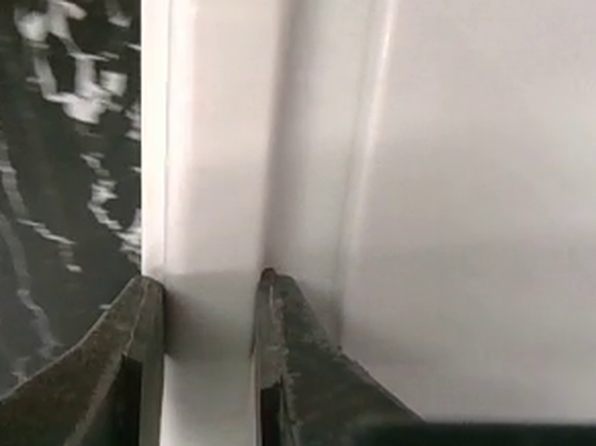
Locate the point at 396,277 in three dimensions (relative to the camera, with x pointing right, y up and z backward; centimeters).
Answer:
(1.6, -0.9, -15.1)

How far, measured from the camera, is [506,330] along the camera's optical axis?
15.6 cm

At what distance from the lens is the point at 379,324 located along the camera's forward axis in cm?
15.6

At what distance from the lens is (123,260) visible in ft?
0.986

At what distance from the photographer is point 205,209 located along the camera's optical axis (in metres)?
0.135

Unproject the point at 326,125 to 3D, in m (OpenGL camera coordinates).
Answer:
(0.004, 0.015, -0.137)

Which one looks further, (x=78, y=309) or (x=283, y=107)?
(x=78, y=309)

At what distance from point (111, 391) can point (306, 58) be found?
0.060 m

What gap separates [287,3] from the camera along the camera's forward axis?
123 millimetres

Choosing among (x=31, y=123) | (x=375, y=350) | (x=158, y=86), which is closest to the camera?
(x=158, y=86)

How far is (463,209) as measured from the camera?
14.4 cm

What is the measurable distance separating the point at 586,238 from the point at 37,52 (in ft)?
0.670

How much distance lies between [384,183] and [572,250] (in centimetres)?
3.4

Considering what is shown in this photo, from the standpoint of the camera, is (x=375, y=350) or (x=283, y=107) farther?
(x=375, y=350)

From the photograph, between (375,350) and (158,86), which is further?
(375,350)

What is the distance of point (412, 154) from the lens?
13.9cm

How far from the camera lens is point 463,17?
0.421 ft

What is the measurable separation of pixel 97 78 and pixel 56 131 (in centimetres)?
2.6

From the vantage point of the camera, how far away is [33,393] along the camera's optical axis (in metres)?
0.092

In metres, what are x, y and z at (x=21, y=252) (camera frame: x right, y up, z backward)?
(-0.100, -0.011, -0.317)

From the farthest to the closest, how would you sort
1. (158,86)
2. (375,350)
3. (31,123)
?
1. (31,123)
2. (375,350)
3. (158,86)

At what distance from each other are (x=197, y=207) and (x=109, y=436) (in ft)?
0.196

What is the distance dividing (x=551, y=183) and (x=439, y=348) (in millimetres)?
36
